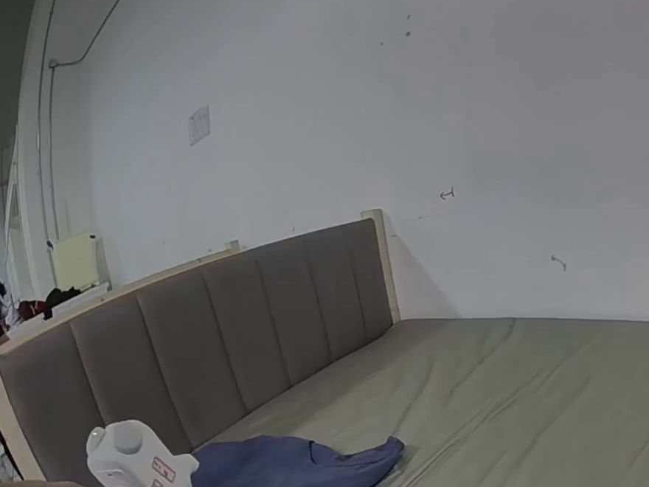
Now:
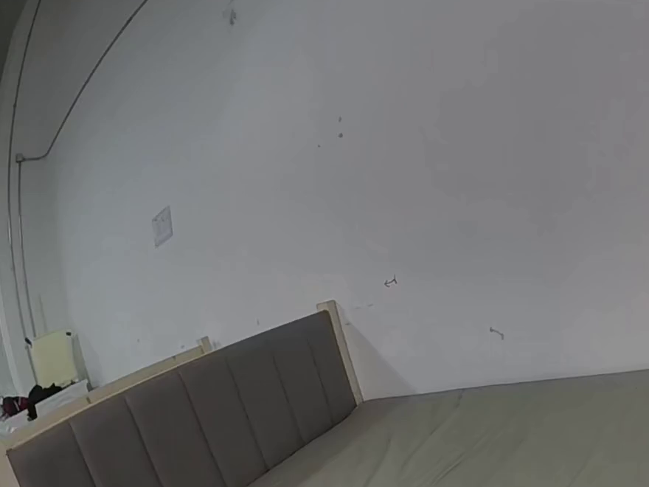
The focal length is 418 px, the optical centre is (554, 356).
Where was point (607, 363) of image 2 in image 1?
out of view
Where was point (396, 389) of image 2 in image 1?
[439, 311]
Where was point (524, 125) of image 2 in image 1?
[619, 43]
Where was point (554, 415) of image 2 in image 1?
[620, 360]
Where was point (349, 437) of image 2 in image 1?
[386, 357]
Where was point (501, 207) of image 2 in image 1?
[582, 127]
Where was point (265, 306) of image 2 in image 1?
[304, 211]
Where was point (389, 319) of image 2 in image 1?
[441, 234]
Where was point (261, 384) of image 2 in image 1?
[293, 291]
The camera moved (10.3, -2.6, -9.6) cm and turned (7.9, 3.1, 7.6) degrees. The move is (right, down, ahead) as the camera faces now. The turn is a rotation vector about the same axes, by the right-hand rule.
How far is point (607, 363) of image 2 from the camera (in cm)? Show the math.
In image 1: out of view, so can't triangulate
Estimated depth ≈ 125.0 cm
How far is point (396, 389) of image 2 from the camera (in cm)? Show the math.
In image 1: (439, 311)
Lens distortion: too large to triangulate
Estimated depth ≈ 141.7 cm
